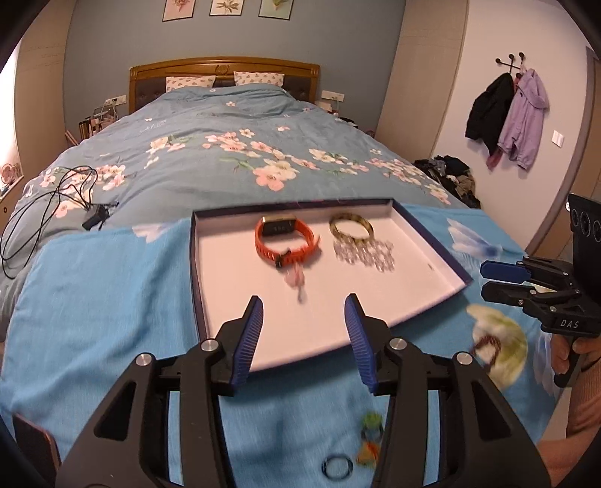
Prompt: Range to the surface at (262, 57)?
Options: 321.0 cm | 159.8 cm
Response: 159.8 cm

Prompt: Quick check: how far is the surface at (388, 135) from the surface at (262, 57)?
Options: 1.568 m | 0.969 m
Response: 1.568 m

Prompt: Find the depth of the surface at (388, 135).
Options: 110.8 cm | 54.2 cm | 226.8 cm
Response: 226.8 cm

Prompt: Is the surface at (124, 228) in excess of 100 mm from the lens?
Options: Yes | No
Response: Yes

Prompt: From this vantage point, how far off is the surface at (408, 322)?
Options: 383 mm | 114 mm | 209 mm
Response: 209 mm

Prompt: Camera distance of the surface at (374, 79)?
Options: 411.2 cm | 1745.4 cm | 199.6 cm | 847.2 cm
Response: 199.6 cm

